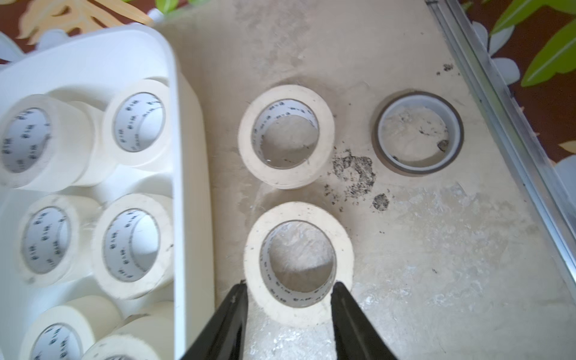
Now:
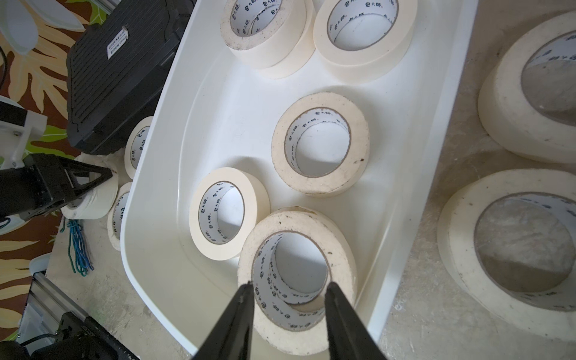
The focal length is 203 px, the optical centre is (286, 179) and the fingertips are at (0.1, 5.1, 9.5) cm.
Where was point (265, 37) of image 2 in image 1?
[41, 169]
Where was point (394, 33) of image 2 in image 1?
[168, 124]
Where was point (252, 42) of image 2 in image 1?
[29, 176]
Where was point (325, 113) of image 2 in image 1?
[137, 211]
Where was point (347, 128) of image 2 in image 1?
[153, 221]
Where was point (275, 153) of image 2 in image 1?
[97, 271]
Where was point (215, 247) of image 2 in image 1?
out of view
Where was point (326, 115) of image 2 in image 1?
[140, 211]
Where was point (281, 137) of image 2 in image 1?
[98, 252]
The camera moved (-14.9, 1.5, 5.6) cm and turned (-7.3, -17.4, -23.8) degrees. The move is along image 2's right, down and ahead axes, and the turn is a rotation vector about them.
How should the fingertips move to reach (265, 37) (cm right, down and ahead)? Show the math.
Same point in image 1: (41, 169)
Lens distortion: small
Without the rotation = (41, 169) rotated by (7.3, 17.4, 23.8) degrees = (170, 81)
Disparity in x = 170 − 265 = -95 px
Pixels from centre = 170 − 286 = -116 px
Depth = (focal length × move right − pixels from centre × move ahead) ÷ disparity = (203 × (-14.9) − (-116) × 5.6) ÷ (-95) = (-3024.7 − (-649.6)) ÷ (-95) = -2375.1 ÷ (-95) = 25.0 cm
Right of the camera ≈ -2.5 cm
Down from the camera ≈ -16.4 cm
From the fingertips = (right, down, depth) − fingertips = (-2.5, -16.4, 25.0) − (0.1, 5.1, 9.5) = (-2.6, -21.5, 15.5) cm
Would closing now pinch that exact spot? no
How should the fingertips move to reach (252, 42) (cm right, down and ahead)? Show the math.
Same point in image 1: (29, 176)
Lens distortion: small
Without the rotation = (29, 176) rotated by (7.3, 17.4, 23.8) degrees = (162, 84)
Disparity in x = 162 − 252 = -90 px
Pixels from centre = 162 − 286 = -124 px
Depth = (focal length × move right − pixels from centre × move ahead) ÷ disparity = (203 × (-14.9) − (-124) × 5.6) ÷ (-90) = (-3024.7 − (-694.4)) ÷ (-90) = -2330.3 ÷ (-90) = 25.9 cm
Right of the camera ≈ -4.4 cm
Down from the camera ≈ -16.4 cm
From the fingertips = (right, down, depth) − fingertips = (-4.4, -16.4, 25.9) − (0.1, 5.1, 9.5) = (-4.5, -21.5, 16.4) cm
Would closing now pinch that exact spot? no
